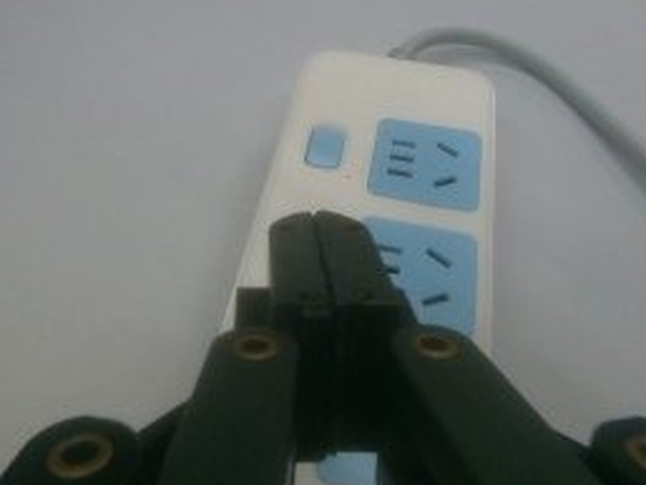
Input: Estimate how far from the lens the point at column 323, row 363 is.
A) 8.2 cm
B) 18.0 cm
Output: A
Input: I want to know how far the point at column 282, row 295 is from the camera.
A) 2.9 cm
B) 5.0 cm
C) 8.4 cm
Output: C
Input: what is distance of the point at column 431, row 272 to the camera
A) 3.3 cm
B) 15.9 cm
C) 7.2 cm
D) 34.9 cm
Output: B
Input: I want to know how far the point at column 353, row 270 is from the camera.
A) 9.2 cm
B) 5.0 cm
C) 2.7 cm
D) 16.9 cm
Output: A
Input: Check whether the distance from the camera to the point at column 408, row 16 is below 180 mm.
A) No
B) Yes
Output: A
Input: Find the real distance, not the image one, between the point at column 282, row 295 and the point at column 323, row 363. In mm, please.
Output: 12 mm
